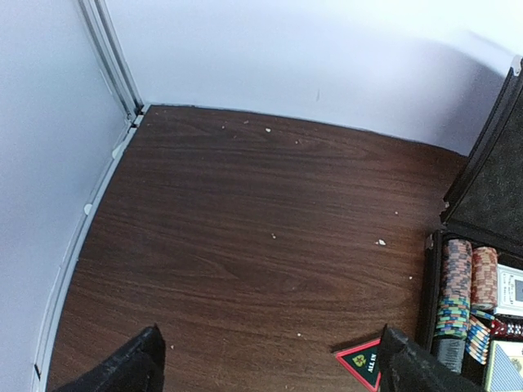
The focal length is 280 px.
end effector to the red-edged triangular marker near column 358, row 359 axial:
9 cm
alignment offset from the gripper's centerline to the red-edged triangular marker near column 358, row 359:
right: 9 cm, then down: 16 cm
